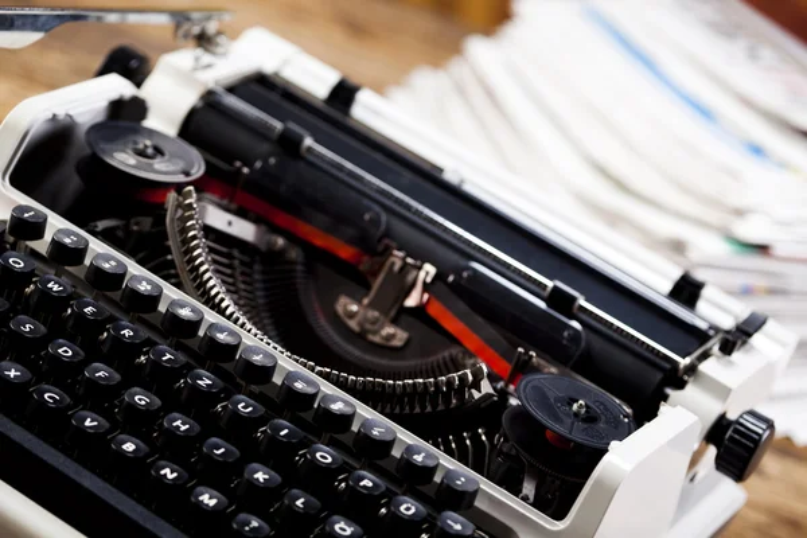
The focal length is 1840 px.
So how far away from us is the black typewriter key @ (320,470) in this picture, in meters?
0.685 m.
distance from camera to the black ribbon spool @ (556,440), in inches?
27.9 in.
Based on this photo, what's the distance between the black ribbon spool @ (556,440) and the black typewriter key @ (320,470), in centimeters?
9.3 cm.
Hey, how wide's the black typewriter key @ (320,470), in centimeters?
1.6 cm.
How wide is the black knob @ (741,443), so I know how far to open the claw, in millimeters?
30 mm.
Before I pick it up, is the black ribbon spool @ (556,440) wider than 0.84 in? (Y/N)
Y.
